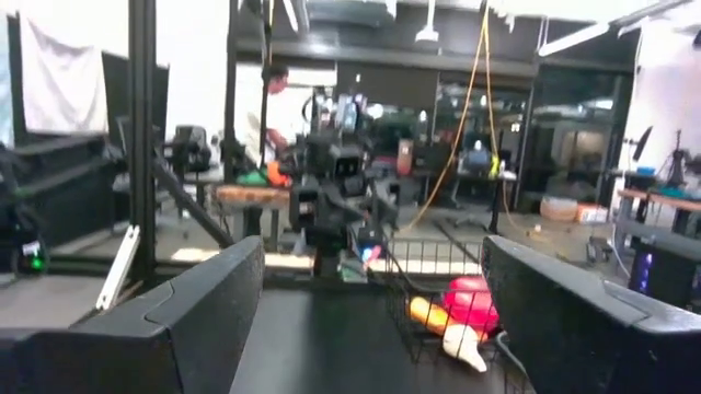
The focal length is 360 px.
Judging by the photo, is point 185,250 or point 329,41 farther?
point 329,41

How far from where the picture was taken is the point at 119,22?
3.378m

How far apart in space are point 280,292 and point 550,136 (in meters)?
5.219

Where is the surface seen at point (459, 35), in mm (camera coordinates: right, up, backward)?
(1420, 2017, -4532)

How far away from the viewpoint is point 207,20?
3.307 metres

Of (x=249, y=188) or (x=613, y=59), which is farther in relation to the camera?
(x=613, y=59)

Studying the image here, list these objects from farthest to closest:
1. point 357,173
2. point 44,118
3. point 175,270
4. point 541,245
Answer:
point 541,245 → point 44,118 → point 175,270 → point 357,173

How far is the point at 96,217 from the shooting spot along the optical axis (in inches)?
131.30

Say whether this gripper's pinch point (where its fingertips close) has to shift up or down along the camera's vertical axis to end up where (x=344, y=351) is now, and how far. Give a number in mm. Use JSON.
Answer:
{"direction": "down", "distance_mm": 209}

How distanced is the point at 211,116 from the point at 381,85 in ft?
7.130

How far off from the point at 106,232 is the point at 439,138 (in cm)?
393.0

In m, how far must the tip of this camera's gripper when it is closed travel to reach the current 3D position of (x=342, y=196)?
0.442

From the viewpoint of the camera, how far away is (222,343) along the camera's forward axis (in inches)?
3.11

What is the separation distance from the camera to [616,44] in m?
4.575

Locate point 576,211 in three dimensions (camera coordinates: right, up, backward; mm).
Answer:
(3179, -247, -4937)

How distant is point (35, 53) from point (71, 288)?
10.459ft

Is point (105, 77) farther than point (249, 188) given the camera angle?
Yes

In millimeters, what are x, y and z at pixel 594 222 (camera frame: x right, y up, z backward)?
(3382, -394, -4872)

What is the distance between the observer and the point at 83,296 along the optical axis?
0.615 metres

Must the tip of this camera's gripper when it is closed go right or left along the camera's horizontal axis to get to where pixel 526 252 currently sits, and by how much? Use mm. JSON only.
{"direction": "right", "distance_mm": 35}

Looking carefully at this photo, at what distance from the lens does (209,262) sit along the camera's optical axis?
3.39 inches

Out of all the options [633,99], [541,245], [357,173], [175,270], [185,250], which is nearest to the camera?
[357,173]

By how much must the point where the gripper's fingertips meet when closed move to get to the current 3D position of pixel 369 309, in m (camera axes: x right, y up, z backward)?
(0.029, -0.191, -0.542)

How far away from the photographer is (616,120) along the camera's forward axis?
4.758m

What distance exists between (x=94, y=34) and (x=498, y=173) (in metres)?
4.514

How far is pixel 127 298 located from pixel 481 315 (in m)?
0.593

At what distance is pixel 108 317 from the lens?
61 mm
